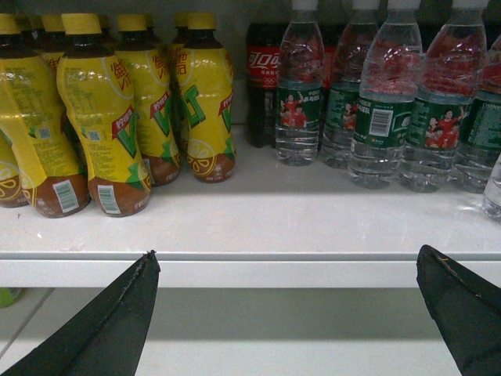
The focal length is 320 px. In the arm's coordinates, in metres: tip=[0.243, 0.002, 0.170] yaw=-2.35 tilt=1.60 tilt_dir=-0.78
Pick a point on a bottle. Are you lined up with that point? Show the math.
Bottle: at (455, 59)
Where the gripper would land if lowered vertically: below the image
Offset right in the image ≈ 0.206 m
Offset up in the image ≈ 0.285 m
Image right, in the arm's axes = (cos(yaw), sin(yaw)) = (cos(-2.35), sin(-2.35)) = (-0.703, -0.711)
Image up, in the arm's axes = (-sin(yaw), cos(yaw)) = (0.711, -0.703)
Move = offset right × image right + offset up × image up = 0.206 × (-0.703, -0.711) + 0.285 × (0.711, -0.703) = (0.058, -0.347) m
New position = tip + move = (0.243, 0.002) + (0.058, -0.347) = (0.301, -0.345) m
Distance to move = √(0.058² + (-0.347)²) = 0.352 m
Lined up (within 0.02 m)? 0.352 ≥ 0.02, so no
